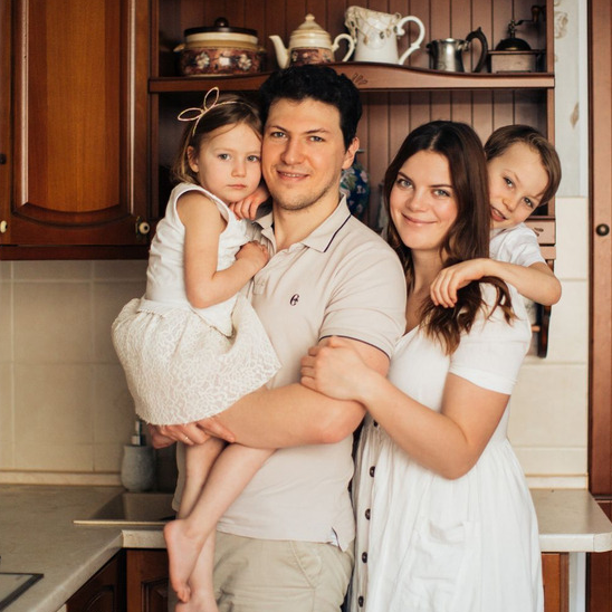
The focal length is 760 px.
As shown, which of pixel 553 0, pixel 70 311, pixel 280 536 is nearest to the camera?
pixel 280 536

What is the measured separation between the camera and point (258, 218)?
1.71m

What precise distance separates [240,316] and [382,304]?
0.28m

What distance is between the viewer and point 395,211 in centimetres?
159

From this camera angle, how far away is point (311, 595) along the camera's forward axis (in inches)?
56.8

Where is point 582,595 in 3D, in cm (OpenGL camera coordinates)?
(77, -81, -210)

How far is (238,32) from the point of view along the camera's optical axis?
1.92m

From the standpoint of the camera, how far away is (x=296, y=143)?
154 centimetres

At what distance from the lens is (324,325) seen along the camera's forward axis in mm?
1421

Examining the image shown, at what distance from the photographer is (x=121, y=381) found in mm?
2282

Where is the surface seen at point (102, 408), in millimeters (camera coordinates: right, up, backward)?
(-618, -310, -2299)

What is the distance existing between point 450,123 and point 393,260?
0.32 meters

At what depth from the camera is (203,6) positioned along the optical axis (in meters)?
2.17

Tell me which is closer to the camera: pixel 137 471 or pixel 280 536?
pixel 280 536

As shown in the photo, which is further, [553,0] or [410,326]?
[553,0]

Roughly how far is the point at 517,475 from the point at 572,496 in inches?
24.9

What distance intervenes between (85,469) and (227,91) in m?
1.21

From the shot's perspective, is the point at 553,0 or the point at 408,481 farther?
the point at 553,0

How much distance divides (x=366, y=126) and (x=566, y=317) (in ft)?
2.58

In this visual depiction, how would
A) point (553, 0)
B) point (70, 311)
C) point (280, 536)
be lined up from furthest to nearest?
1. point (70, 311)
2. point (553, 0)
3. point (280, 536)

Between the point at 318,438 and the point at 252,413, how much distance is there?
129mm

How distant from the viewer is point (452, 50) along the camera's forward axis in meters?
1.93

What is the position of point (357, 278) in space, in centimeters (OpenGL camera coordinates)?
(10, 5, -143)
